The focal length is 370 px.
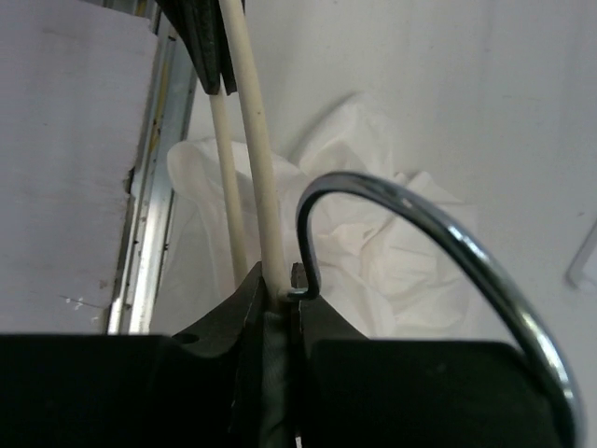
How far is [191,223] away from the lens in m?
0.37

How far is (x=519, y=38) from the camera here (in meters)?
0.48

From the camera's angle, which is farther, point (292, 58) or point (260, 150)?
point (292, 58)

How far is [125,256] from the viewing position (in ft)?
1.16

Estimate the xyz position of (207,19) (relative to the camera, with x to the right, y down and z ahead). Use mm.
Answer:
(-37, -86, 148)

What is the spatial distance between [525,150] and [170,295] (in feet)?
1.56

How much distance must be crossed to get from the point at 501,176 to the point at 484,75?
0.436 feet

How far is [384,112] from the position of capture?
429mm

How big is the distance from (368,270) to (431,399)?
0.38m

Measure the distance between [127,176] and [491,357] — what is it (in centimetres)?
37.6

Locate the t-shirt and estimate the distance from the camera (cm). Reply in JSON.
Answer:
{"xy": [392, 251], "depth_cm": 41.4}

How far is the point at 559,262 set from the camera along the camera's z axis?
1.609ft

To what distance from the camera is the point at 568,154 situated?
50.0 centimetres

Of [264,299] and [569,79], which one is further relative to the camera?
[569,79]

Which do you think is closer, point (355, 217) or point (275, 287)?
point (275, 287)

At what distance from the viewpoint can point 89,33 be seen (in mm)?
349

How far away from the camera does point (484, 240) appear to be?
1.511 ft

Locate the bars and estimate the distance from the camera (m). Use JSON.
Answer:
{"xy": [256, 168], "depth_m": 0.121}

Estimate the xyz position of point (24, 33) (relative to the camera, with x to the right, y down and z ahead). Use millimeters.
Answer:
(-254, -182, 335)
